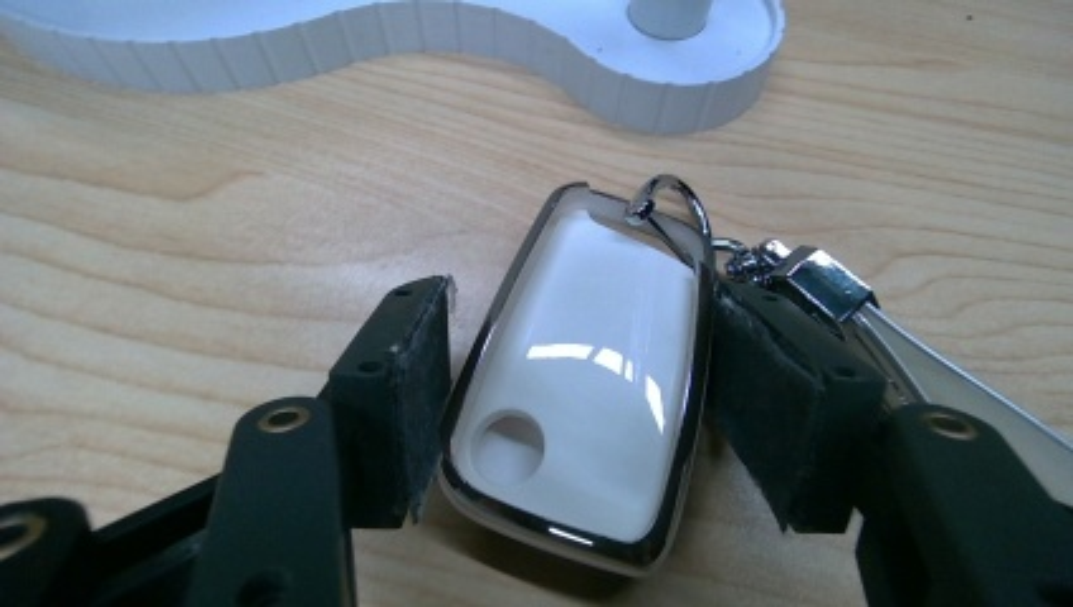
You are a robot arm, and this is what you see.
Prompt: The white key fob width? Measure in inches.
Response: About 1.6 inches

Prompt: camera to the white key fob distance pls
Measure in inches.
Response: About 3.8 inches

